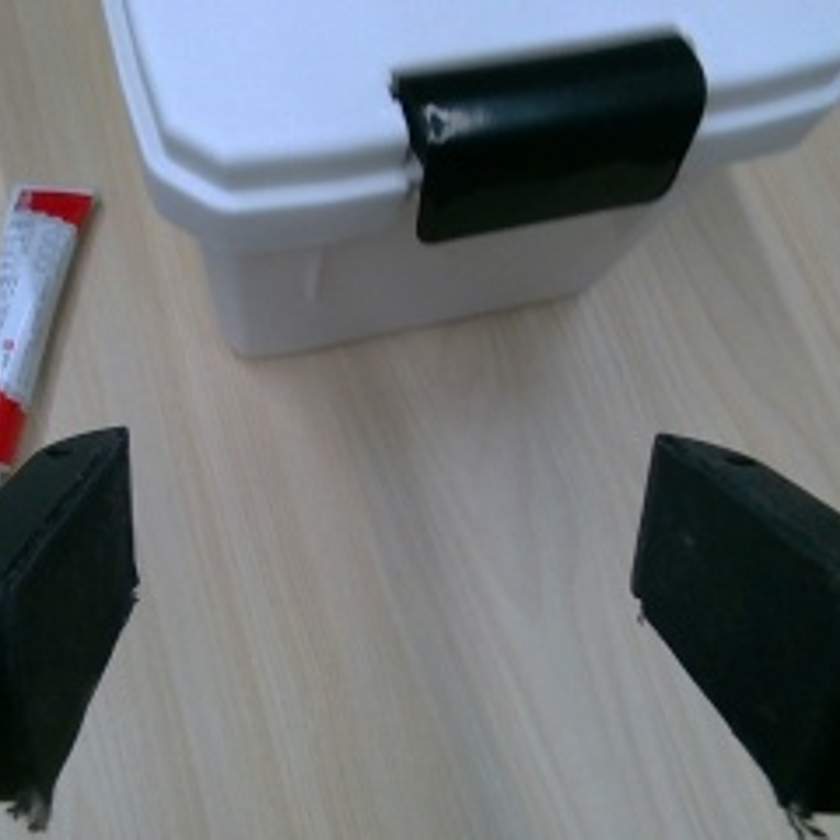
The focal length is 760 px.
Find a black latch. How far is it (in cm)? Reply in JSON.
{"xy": [551, 138], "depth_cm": 16.6}
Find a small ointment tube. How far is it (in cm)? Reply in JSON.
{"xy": [47, 211], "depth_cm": 29.8}
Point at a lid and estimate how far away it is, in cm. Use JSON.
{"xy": [257, 78], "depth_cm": 16.1}
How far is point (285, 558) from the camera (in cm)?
27.8
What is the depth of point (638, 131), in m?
0.170
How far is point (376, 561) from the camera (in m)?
0.281
